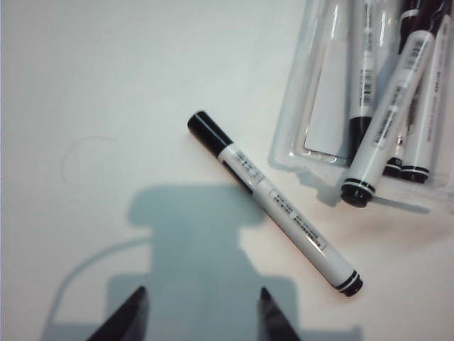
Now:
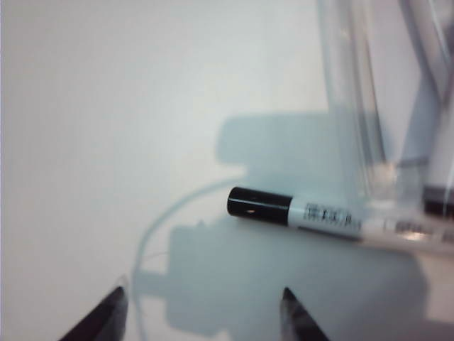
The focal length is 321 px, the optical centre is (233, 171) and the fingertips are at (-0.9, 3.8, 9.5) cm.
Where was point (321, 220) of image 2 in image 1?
[240, 165]
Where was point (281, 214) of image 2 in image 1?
[218, 146]
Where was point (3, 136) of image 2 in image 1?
out of view
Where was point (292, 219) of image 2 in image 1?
[224, 154]
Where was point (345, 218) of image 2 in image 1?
[254, 173]
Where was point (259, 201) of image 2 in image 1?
[211, 129]
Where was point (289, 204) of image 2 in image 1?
[228, 143]
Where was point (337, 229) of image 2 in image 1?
[245, 177]
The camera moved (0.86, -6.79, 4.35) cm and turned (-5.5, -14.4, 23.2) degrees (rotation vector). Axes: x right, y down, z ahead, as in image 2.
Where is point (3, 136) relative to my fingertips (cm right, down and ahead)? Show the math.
In image 1: out of view, so can't triangulate
Depth by eye ≈ 23.9 cm
Right of the camera = (x - centre x) · depth / focal length = (3 - 233) · 23.9 / 321 = -17.1 cm
Down from the camera = (y - centre y) · depth / focal length = (136 - 171) · 23.9 / 321 = -2.6 cm
Offset = (right, down, depth) - fingertips = (-17.1, -2.6, 23.9) - (-0.9, 3.8, 9.5) = (-16.2, -6.4, 14.4) cm
Would the fingertips close on that exact spot? no
